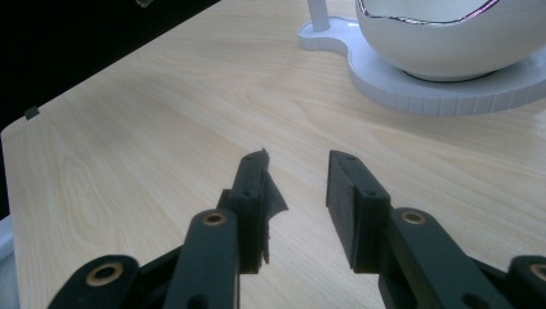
Question: So how far away from us is pixel (173, 86) in this picture?
A) 159.3 centimetres
B) 37.5 centimetres
C) 98.4 centimetres
D) 60.7 centimetres
Answer: B)

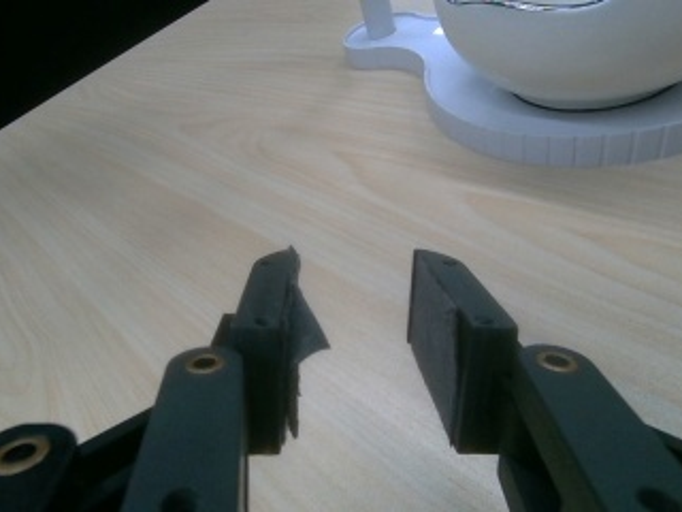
Question: So how far away from us is pixel (254, 464) in this picture?
A) 24.7 centimetres
B) 67.2 centimetres
C) 40.8 centimetres
D) 15.0 centimetres
Answer: D)

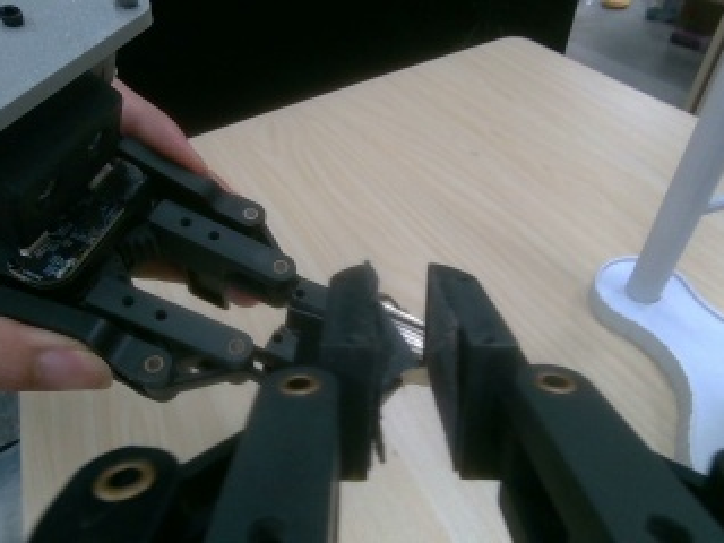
Question: So how far away from us is pixel (195, 123) in this picture?
A) 55.1 centimetres
B) 94.2 centimetres
C) 32.3 centimetres
D) 18.9 centimetres
Answer: A)

